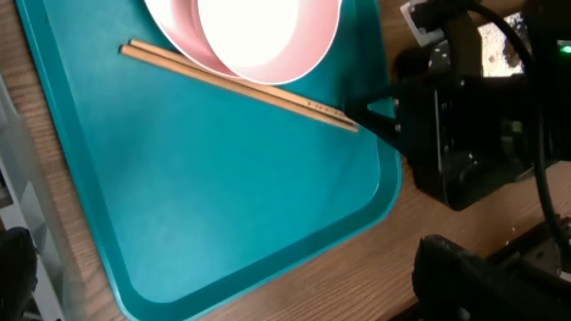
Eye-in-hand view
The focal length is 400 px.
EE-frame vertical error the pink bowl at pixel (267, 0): 0.7 cm up.
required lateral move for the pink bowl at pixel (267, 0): Right.
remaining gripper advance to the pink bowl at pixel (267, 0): 27.2 cm.
